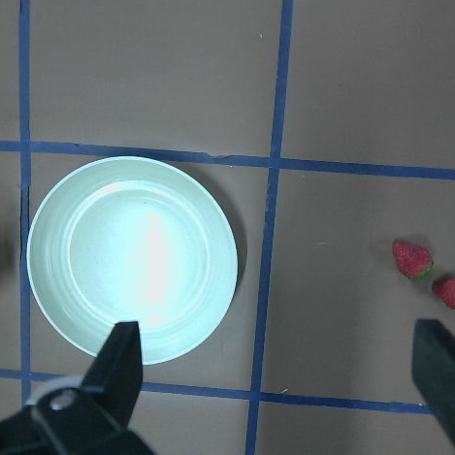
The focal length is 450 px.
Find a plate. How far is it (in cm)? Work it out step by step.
Location: (131, 241)
Endpoints: (28, 243), (235, 274)
Size in the image = sqrt((235 - 28)^2 + (274 - 243)^2) = 209 px
Physical size ≈ 19.4 cm
Depth = focal length * physical size / size in the image = 450 * 19.4 / 209 = 41.8 cm
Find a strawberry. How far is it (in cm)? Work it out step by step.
Location: (413, 260)
Endpoints: (408, 243), (420, 277)
Size in the image = sqrt((420 - 408)^2 + (277 - 243)^2) = 36 px
Physical size ≈ 3.2 cm
Depth = focal length * physical size / size in the image = 450 * 3.2 / 36 = 40.0 cm
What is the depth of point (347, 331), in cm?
44.7
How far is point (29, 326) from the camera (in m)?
0.460
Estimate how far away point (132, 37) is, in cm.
41.0
